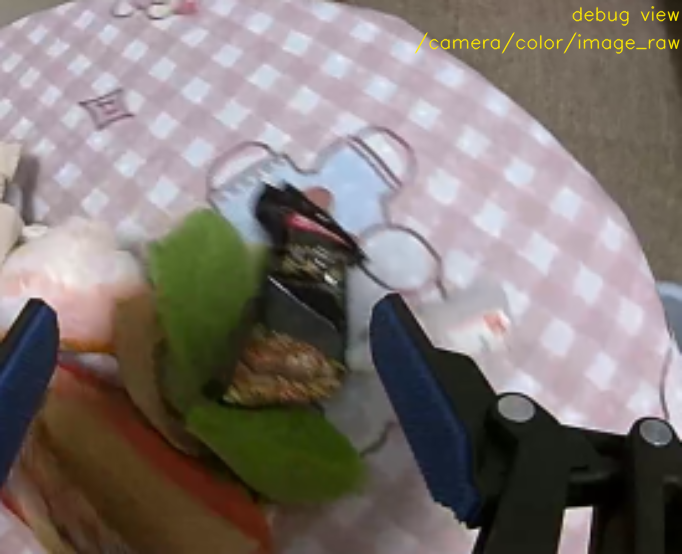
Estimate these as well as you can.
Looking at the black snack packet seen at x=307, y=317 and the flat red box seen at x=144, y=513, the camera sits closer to the flat red box.
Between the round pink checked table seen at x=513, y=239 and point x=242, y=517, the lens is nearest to point x=242, y=517.
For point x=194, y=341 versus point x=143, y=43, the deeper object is point x=143, y=43.
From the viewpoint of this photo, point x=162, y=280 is 0.171 meters away.
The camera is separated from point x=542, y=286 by 0.201 meters.
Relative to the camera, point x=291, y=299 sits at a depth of 0.190 meters.
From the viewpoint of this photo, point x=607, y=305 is 0.196 meters away.
